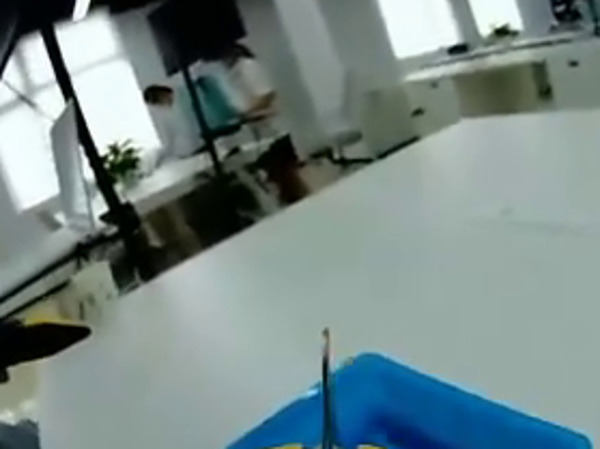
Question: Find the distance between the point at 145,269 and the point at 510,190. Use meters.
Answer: 0.760 meters

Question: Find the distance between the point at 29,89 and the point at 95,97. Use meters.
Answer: 0.681 meters

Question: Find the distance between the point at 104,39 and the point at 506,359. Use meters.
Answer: 4.592 meters

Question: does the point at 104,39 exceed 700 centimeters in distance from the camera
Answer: no

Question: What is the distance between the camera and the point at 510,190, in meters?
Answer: 0.601 meters

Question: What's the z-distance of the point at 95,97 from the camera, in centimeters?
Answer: 392.3 centimeters

